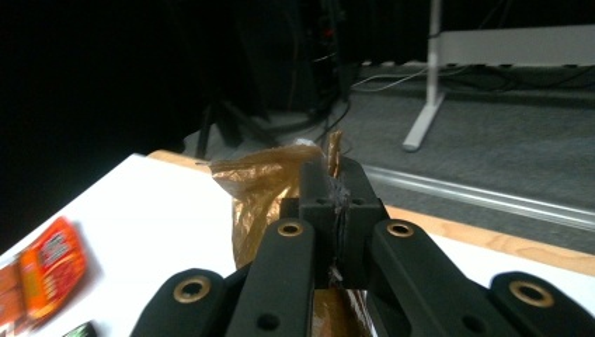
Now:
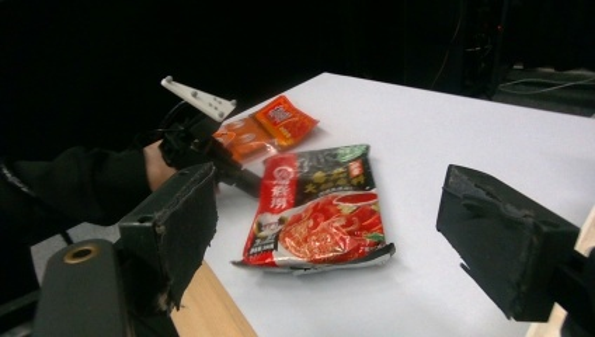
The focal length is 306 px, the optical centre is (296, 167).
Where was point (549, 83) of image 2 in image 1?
[392, 78]
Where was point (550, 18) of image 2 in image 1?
[379, 20]
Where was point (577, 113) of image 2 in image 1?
[414, 105]
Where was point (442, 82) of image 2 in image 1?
[299, 96]
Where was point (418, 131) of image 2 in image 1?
[201, 258]
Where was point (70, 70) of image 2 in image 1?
out of view
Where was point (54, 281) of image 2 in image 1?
on the gripper
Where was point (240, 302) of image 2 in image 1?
out of view
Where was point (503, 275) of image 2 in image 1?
on the gripper
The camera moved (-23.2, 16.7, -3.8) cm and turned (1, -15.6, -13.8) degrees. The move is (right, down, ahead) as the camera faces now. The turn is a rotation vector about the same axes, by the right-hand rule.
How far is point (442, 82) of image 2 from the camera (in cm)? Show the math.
Same point in image 1: (299, 96)
Lens distortion: small
With the camera's turn undone = (299, 96) rotated by (-1, 15.6, 13.8) degrees = (401, 112)
Parallax in x = 401 - 442 = -41 px
Pixels from centre = 401 - 296 = 105 px
Depth = (focal length × move right - pixels from centre × move ahead) / parallax = (306 × (-23.2) - 105 × (-3.8)) / (-41) = (-7099.2 - (-399)) / (-41) = -6700.2 / (-41) = 163.4 cm
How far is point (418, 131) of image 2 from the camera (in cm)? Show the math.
Same point in image 1: (201, 258)
Lens distortion: small
With the camera's turn undone = (201, 258) rotated by (-1, 15.6, 13.8) degrees = (268, 244)
Parallax in x = 268 - 418 = -150 px
Pixels from centre = 268 - 296 = -28 px
Depth = (focal length × move right - pixels from centre × move ahead) / parallax = (306 × (-23.2) - (-28) × (-3.8)) / (-150) = (-7099.2 - 106.4) / (-150) = -7205.6 / (-150) = 48.0 cm
